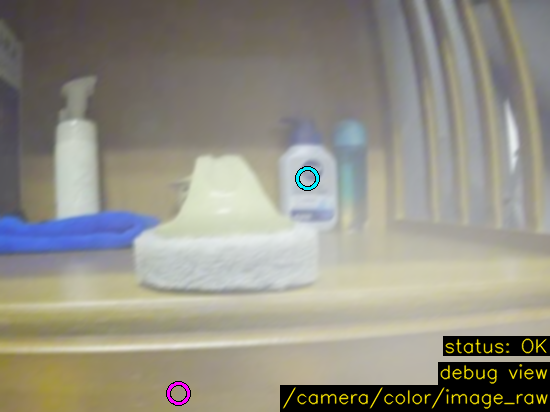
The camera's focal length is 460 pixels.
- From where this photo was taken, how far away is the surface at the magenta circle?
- 128 millimeters
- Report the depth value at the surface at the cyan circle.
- 495 millimeters
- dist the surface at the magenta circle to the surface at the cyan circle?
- 385 millimeters
